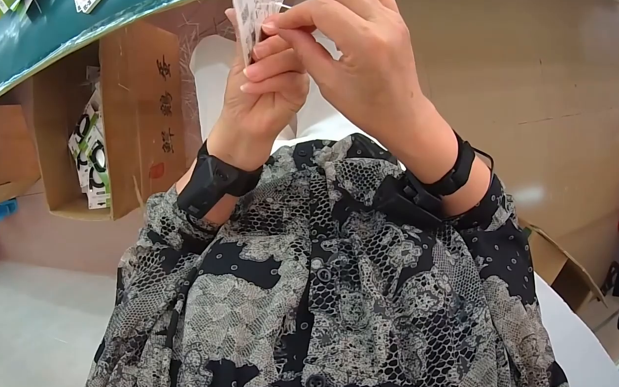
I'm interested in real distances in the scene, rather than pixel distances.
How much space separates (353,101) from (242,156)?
13.7 centimetres

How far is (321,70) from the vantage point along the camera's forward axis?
7.55 inches

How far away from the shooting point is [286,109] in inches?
9.98

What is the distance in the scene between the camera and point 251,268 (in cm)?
24.5

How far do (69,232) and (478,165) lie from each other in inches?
74.59

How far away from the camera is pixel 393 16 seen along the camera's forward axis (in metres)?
0.171

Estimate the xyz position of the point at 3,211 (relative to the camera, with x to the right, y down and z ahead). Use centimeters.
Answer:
(-180.9, 18.0, 112.1)

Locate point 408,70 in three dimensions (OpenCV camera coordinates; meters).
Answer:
(0.070, -0.080, 0.185)

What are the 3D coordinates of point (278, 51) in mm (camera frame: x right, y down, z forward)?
(-20, -106, 208)

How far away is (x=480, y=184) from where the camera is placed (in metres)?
0.272

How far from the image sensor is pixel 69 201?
771 mm

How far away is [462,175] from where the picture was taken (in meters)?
0.243

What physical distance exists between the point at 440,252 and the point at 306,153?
0.230m

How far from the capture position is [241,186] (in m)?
0.299

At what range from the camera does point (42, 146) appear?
668mm
